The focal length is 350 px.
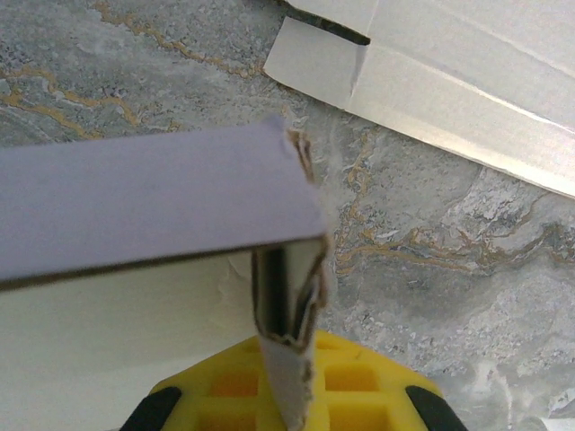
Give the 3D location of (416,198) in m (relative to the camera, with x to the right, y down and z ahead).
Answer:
(0.056, -0.008, 0.155)

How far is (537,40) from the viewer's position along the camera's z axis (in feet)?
0.462

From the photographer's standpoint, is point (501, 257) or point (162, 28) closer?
point (162, 28)

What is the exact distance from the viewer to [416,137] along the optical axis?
14.6 centimetres

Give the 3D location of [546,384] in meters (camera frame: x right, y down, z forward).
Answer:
(0.136, 0.089, 0.184)

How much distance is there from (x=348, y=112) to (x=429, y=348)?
0.382 ft

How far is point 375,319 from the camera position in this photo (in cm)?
15.8

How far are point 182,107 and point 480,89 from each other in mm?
118

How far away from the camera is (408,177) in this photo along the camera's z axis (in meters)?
0.153

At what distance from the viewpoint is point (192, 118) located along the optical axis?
132 mm

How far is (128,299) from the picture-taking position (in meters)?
0.119

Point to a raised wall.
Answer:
(135,202)

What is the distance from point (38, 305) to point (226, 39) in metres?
0.115

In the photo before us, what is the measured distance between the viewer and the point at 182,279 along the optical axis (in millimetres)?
124

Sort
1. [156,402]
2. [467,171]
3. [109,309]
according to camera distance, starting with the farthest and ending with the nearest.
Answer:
[467,171] > [109,309] > [156,402]

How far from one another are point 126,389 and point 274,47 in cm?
14.3

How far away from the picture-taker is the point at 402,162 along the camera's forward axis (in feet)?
0.497

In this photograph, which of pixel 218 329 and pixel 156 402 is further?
pixel 218 329
